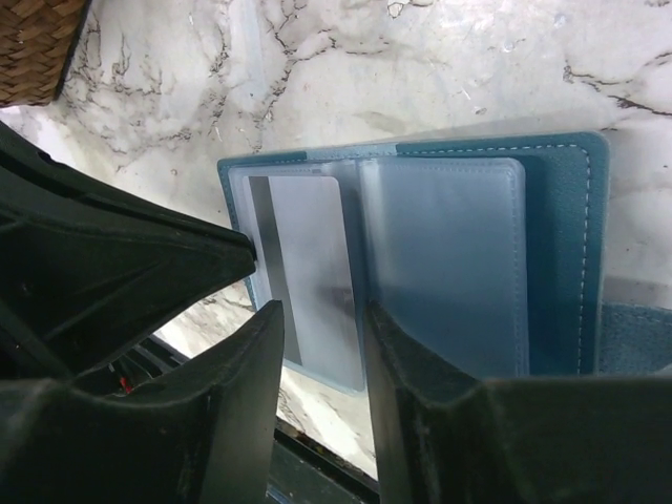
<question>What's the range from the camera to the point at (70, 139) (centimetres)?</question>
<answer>The distance from the camera to the point at (70, 139) comes out to 29.5cm.</answer>
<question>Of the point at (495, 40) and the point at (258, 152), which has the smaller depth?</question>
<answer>In the comparison between the point at (495, 40) and the point at (258, 152), the closer to the camera is the point at (495, 40).</answer>
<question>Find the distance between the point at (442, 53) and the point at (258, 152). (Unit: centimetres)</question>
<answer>The real-world distance between the point at (442, 53) and the point at (258, 152) is approximately 8.9cm.</answer>
